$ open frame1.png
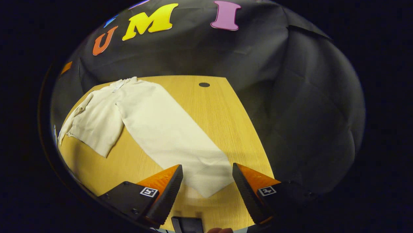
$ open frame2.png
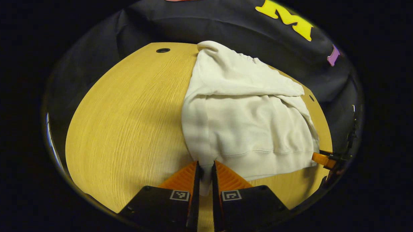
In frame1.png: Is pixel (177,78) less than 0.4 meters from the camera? Nope
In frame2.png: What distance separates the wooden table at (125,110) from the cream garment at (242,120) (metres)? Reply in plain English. I get 0.209 meters.
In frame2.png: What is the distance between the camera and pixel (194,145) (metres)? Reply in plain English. Somewhere near 0.142 meters.
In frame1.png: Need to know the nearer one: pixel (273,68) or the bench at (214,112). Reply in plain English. The bench at (214,112) is closest.
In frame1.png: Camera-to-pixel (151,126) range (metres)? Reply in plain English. Pixel (151,126) sits about 0.258 meters away.
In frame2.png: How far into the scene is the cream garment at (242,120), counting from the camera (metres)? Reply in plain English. It's about 0.168 meters away.
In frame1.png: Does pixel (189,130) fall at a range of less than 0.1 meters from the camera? Nope
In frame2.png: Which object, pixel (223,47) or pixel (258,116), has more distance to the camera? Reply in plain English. Pixel (223,47) is more distant.
